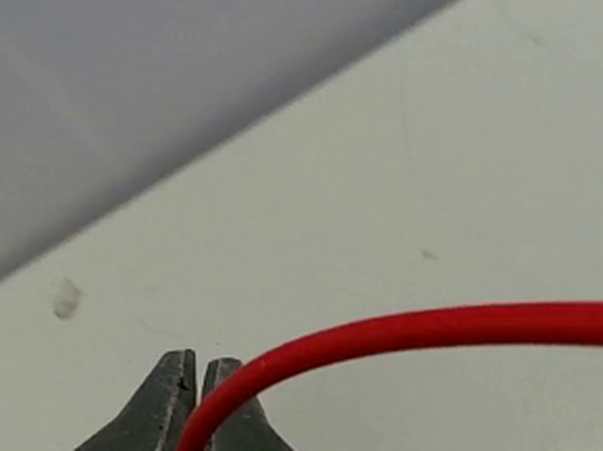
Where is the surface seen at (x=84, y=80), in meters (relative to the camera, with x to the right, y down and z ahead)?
(-0.144, -0.096, 0.539)

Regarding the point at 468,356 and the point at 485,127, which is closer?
the point at 468,356

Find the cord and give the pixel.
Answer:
(520,323)

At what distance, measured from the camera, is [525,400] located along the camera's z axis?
0.46 meters

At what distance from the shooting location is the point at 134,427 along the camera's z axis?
0.10 m

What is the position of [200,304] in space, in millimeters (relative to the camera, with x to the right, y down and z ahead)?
(-68, 53, 543)

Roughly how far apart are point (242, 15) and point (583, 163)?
240mm

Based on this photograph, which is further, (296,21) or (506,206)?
(296,21)

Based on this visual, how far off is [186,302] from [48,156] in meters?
0.15

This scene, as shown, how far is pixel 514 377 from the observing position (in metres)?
0.46

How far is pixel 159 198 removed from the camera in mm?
596

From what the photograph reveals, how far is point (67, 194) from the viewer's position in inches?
23.98

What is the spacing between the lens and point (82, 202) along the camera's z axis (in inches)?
24.44

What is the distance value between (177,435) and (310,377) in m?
0.40

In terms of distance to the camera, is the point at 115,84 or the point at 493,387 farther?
the point at 115,84

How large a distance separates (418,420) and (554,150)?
0.619ft

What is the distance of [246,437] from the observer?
0.334ft

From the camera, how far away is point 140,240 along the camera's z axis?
0.58m
